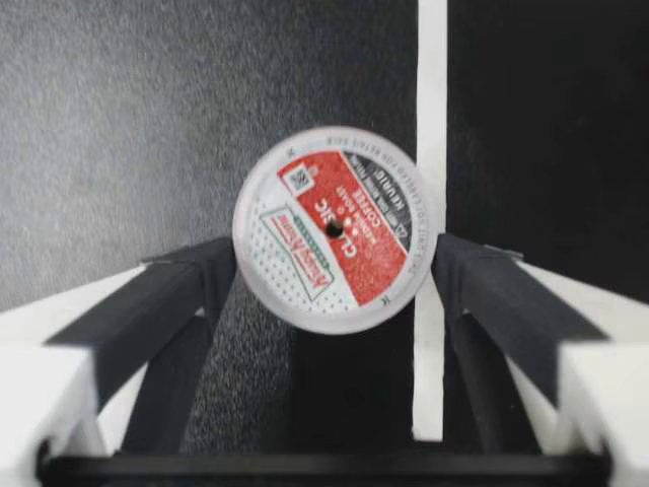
Prompt: Range to point (37, 257), in centimeters? Leave out the unit.
Response: 19.7

Prompt: For this image, is point (251, 395) less than 50cm away from the camera?
Response: Yes.

Prompt: dist point (37, 257) to point (241, 99), in centimeters? Leave out the unit.
Response: 7.9

Prompt: Straight-line distance, point (300, 101) to point (251, 395), in centimeters? Leave out the unit.
Response: 9.0

Prompt: Guess how far point (636, 120) is from the lens. Measure in centimeters. Leave out the unit.
Response: 19.4

Prompt: Is point (366, 54) less than 10cm from the camera?
Response: No.

